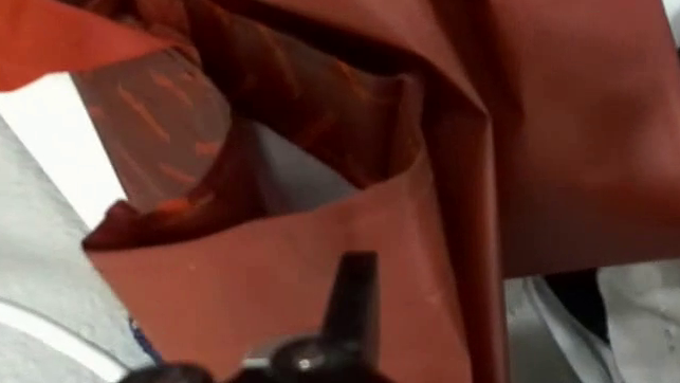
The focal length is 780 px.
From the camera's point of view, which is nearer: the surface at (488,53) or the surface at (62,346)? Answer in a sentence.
When the surface at (488,53) and the surface at (62,346) are compared by distance to the camera, the closer is the surface at (488,53).
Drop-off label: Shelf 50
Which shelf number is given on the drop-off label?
Shelf 50
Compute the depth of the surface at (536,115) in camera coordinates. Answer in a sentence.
The surface at (536,115) has a depth from the camera of 22 cm.
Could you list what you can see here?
A folded reddish item with an open pocket, a dark gripper-like part at the bottom, a curved white strip and some pale grey and white surfaces.
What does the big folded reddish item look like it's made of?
Thin, flexible sheet material, perhaps plastic or paper
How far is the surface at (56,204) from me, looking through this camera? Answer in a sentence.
The surface at (56,204) is at a depth of 44 cm.
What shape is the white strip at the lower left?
A curved band
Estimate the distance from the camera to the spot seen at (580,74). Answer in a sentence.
From where the picture was taken, the spot seen at (580,74) is about 21 cm away.
